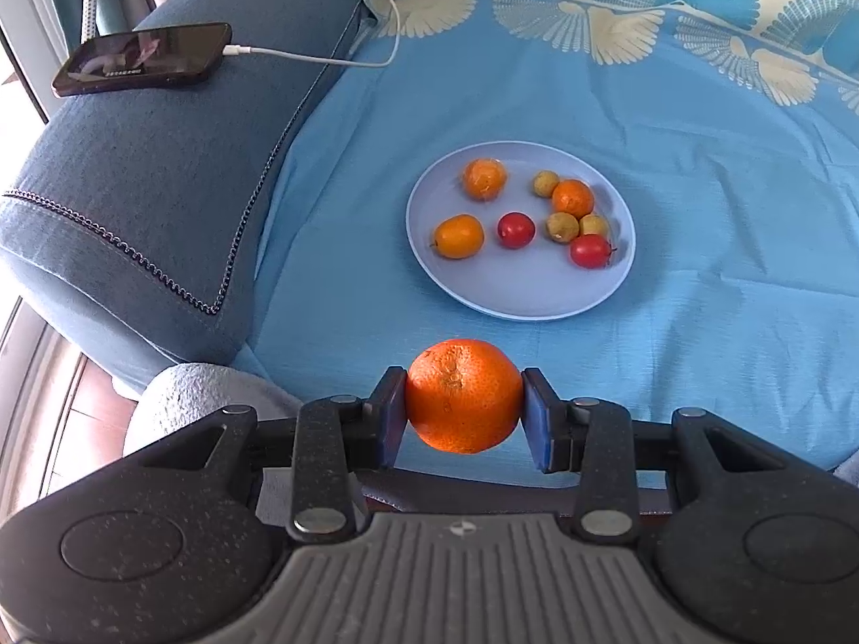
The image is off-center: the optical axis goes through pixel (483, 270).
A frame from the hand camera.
Where would the tangerine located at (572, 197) be in the camera's coordinate system (x forward, y left, z up)? Give x, y, z in m.
=> 0.425, -0.094, 0.058
